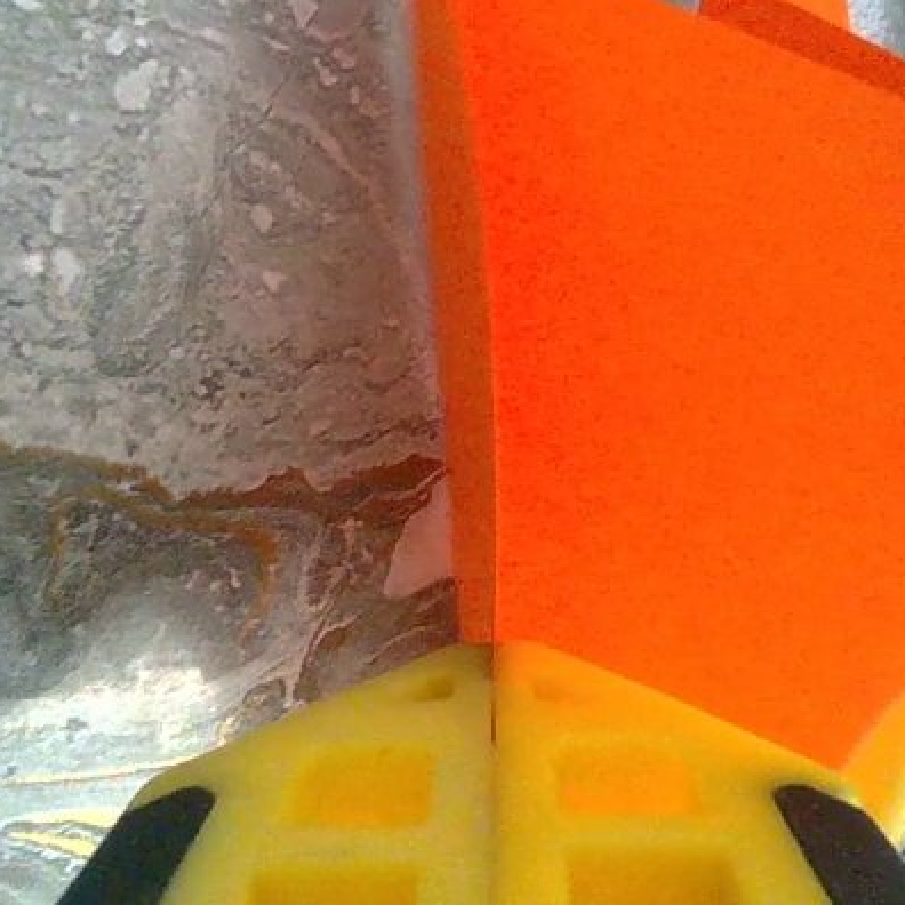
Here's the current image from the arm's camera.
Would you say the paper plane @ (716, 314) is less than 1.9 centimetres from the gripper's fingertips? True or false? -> false
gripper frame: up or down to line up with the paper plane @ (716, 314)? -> up
